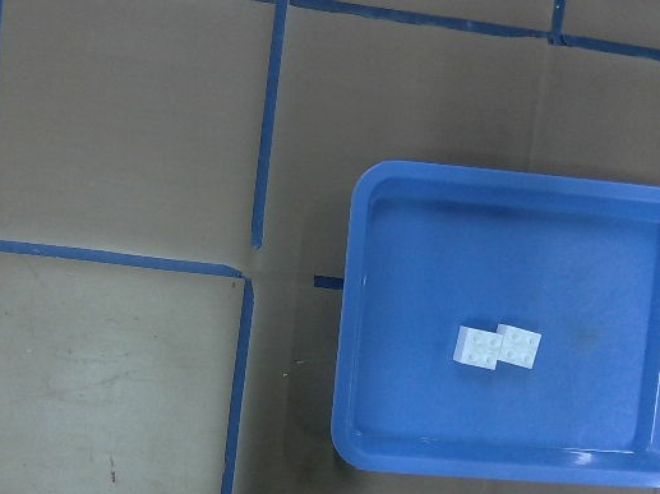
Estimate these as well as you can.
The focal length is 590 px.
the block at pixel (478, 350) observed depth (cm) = 52
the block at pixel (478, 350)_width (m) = 0.04
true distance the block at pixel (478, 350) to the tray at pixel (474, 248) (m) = 0.09
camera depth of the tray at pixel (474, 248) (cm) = 54
